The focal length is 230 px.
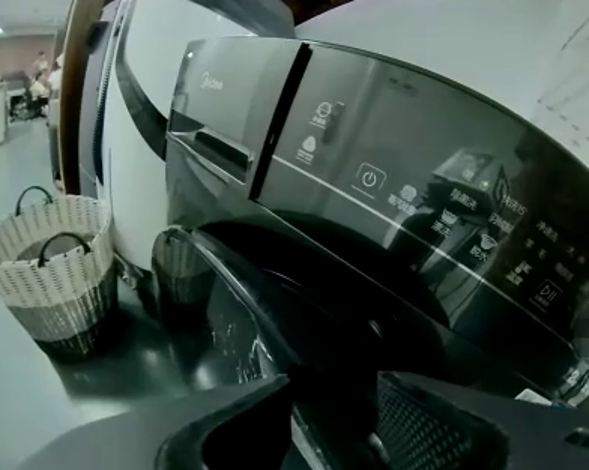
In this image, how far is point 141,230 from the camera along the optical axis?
0.623m

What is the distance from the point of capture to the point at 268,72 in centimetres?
16.4

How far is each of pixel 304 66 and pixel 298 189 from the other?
9.2cm

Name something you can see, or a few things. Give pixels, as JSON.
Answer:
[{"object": "washing machine door", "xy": [242, 319]}]

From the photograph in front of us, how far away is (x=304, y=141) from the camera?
0.162 m

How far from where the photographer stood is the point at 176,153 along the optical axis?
0.928ft

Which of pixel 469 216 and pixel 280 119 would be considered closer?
pixel 469 216

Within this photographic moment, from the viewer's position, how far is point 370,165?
13.7 centimetres

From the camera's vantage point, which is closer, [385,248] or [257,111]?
[385,248]

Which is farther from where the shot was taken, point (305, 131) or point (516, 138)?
point (305, 131)

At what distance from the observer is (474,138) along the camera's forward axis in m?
0.099

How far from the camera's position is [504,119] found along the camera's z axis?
0.287 feet

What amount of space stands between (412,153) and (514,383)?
0.611 feet

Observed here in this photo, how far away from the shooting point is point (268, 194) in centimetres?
19.1

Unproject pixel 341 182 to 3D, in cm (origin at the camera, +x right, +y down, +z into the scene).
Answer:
(3.1, -3.6, 15.1)

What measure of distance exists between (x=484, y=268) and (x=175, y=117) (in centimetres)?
35.7

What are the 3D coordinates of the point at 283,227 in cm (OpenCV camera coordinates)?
(-0.9, -0.6, 18.9)

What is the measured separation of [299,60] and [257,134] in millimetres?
64
